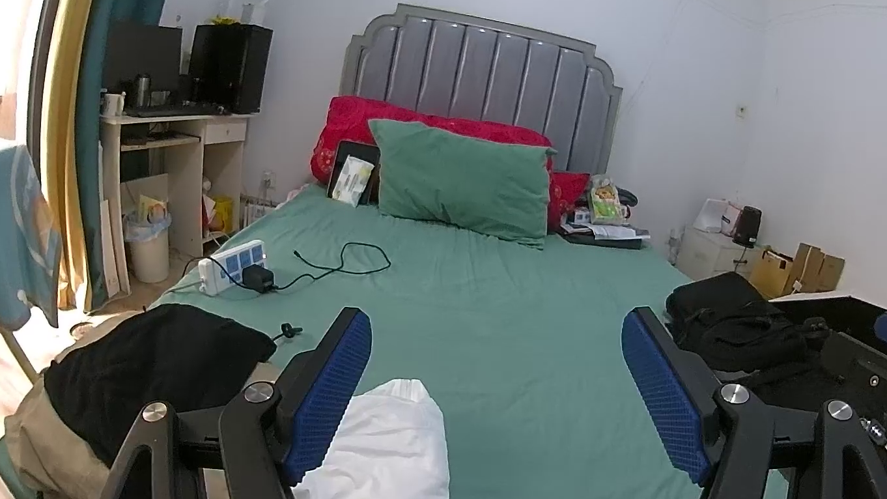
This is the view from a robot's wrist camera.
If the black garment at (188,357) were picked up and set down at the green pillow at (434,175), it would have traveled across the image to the right.
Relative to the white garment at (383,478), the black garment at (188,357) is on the left in the image.
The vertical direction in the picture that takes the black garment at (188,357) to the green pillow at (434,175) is up.
